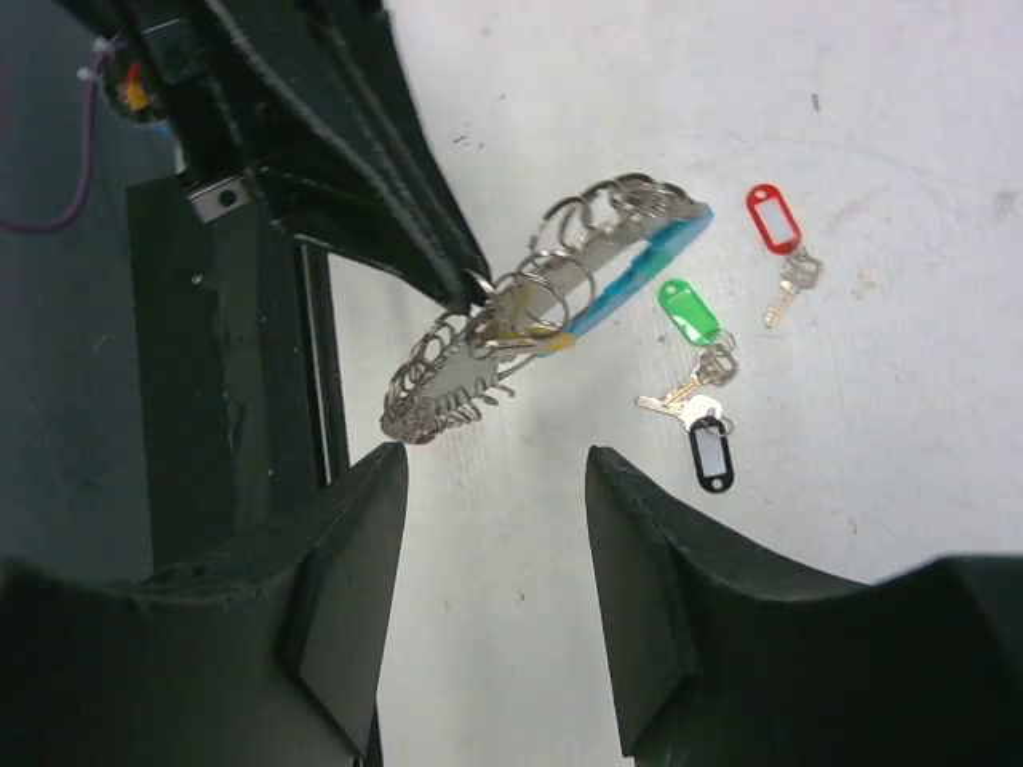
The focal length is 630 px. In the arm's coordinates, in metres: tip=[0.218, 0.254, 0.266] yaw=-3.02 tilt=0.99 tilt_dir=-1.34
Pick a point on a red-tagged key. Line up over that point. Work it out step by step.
Red-tagged key: pixel (769, 208)
Spot straight below the gripper: (566, 457)
Error right in the picture ≈ 0.132 m
Error up in the picture ≈ 0.160 m
Picture right, in the arm's axes = (cos(yaw), sin(yaw)) = (cos(-3.02), sin(-3.02)) = (-0.993, -0.121)
Picture up, in the arm's axes = (-sin(yaw), cos(yaw)) = (0.121, -0.993)
Move = error right · picture right + error up · picture up = 0.132 · (-0.993, -0.121) + 0.160 · (0.121, -0.993) = (-0.112, -0.175) m
Target = tip + move = (0.218, 0.254) + (-0.112, -0.175) = (0.106, 0.079) m
Length of the move = √((-0.112)² + (-0.175)²) = 0.208 m
Lined up already (within 0.02 m)? 0.208 ≥ 0.02, so no
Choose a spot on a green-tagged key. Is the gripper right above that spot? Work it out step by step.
Green-tagged key: pixel (680, 302)
Spot straight below the gripper: (566, 457)
Error right in the picture ≈ 0.074 m
Error up in the picture ≈ 0.099 m
Picture right, in the arm's axes = (cos(yaw), sin(yaw)) = (cos(-3.02), sin(-3.02)) = (-0.993, -0.121)
Picture up, in the arm's axes = (-sin(yaw), cos(yaw)) = (0.121, -0.993)
Move = error right · picture right + error up · picture up = 0.074 · (-0.993, -0.121) + 0.099 · (0.121, -0.993) = (-0.062, -0.107) m
Target = tip + move = (0.218, 0.254) + (-0.062, -0.107) = (0.156, 0.147) m
Length of the move = √((-0.062)² + (-0.107)²) = 0.124 m
Lined up (within 0.02 m)? 0.124 ≥ 0.02, so no
